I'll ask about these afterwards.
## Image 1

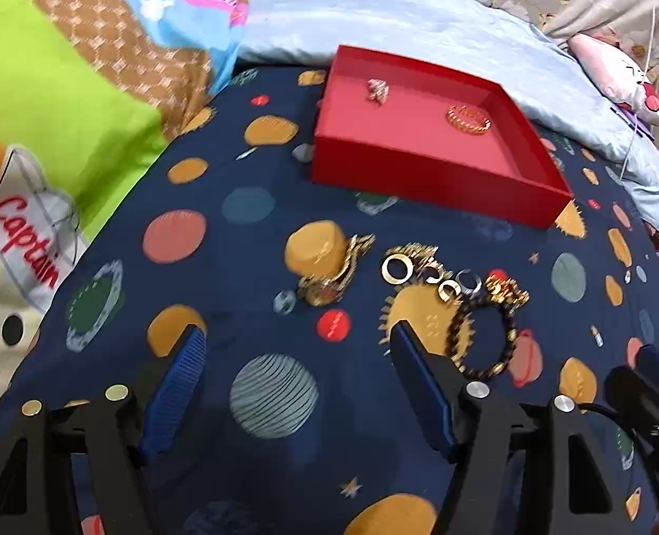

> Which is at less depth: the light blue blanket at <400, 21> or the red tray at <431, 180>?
red tray
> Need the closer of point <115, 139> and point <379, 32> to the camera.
point <115, 139>
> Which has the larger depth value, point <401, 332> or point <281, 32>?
point <281, 32>
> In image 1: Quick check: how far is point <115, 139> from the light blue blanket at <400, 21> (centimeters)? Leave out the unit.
61
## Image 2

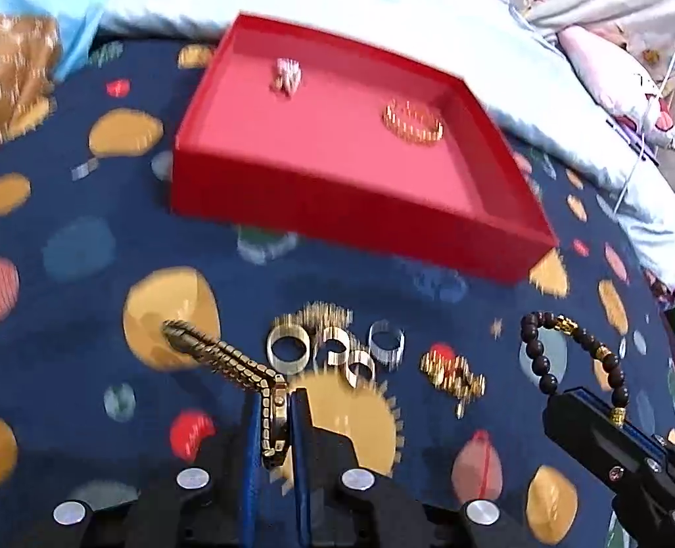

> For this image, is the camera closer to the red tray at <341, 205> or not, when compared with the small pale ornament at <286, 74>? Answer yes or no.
Yes
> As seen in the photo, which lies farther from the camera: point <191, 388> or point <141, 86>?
point <141, 86>
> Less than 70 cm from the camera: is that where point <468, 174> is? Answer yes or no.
Yes
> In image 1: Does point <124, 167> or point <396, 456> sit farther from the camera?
point <124, 167>
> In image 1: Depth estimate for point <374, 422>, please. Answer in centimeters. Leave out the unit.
17
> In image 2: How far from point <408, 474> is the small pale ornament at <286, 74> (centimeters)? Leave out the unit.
32
